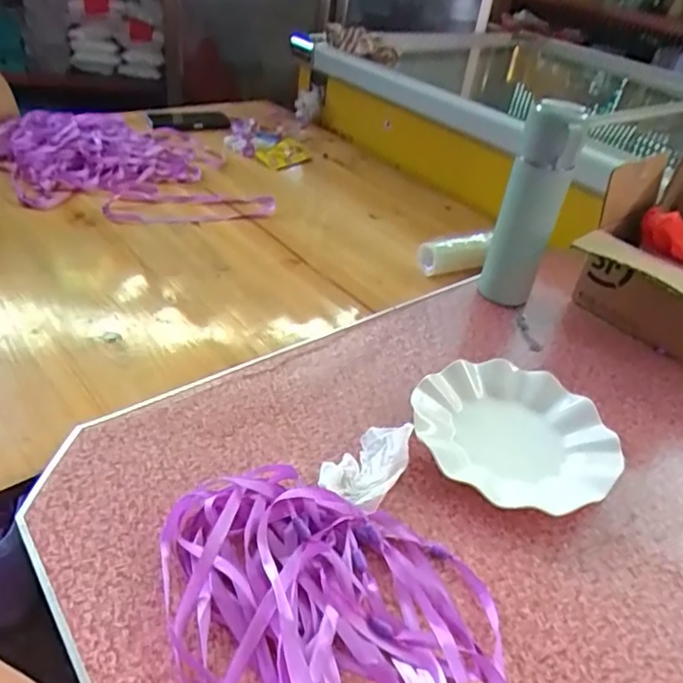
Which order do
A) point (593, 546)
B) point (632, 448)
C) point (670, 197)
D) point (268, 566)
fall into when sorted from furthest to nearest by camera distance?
point (670, 197)
point (632, 448)
point (593, 546)
point (268, 566)

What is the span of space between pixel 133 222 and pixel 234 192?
0.188 m

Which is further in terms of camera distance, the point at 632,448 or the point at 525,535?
the point at 632,448

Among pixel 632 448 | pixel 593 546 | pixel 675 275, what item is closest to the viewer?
pixel 593 546

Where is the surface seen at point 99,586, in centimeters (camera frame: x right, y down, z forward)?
(-16.7, 17.0, 39.8)

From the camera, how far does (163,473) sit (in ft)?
1.572

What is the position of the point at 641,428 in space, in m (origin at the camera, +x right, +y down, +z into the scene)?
(0.300, 0.087, 0.578)

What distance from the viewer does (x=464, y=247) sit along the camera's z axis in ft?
2.596

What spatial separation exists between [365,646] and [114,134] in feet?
3.102

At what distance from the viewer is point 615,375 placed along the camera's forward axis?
64.0 cm

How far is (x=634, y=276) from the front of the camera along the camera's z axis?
26.42 inches

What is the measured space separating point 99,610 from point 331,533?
165 mm

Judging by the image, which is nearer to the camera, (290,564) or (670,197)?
(290,564)

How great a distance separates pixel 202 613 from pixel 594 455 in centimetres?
35.7

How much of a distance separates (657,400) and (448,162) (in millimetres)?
684

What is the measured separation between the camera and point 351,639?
1.244ft

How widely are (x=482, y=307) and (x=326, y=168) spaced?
0.476 metres

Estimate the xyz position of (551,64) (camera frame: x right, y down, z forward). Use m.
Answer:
(0.652, -0.860, 1.792)

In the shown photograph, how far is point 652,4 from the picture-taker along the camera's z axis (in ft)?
5.560

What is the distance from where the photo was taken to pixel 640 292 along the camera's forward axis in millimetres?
668

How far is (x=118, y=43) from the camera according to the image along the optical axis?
2.032 m

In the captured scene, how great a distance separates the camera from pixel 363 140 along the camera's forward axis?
1.132 metres
